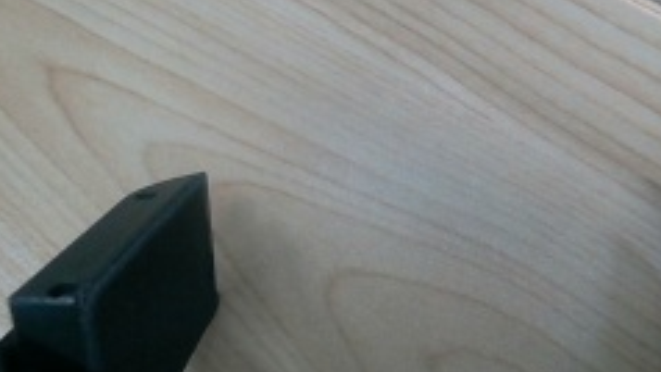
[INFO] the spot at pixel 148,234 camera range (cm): 7.3
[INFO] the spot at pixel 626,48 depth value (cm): 12.4
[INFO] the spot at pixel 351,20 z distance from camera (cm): 13.3
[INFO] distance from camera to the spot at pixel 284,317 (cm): 10.5
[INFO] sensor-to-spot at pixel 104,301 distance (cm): 6.4
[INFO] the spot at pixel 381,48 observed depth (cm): 12.9
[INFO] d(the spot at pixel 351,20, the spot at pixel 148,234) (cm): 7.8
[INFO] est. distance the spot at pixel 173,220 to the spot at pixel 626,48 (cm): 10.0
